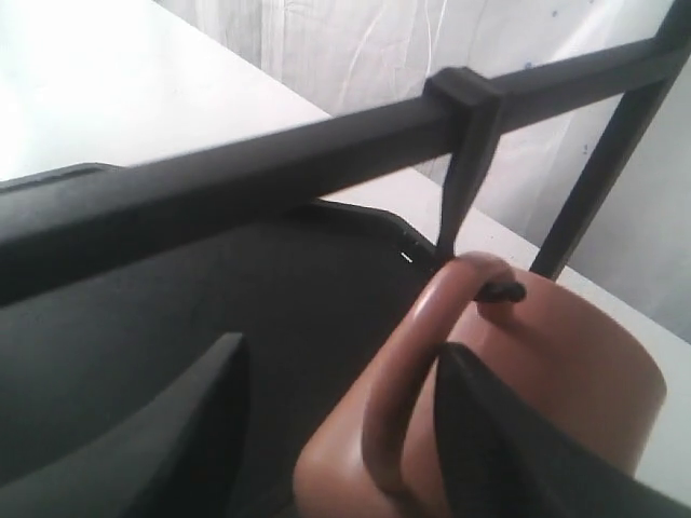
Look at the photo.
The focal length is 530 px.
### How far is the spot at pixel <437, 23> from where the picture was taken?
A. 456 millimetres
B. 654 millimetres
B.

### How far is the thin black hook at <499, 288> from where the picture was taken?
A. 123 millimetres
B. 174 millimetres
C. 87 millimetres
A.

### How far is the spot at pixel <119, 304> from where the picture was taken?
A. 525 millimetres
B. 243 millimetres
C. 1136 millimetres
B.

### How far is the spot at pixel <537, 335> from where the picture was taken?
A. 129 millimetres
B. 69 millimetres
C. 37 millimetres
A.

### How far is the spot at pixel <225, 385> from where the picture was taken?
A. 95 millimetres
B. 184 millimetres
A.

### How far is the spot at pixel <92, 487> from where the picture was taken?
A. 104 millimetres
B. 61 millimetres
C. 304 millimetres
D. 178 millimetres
B.

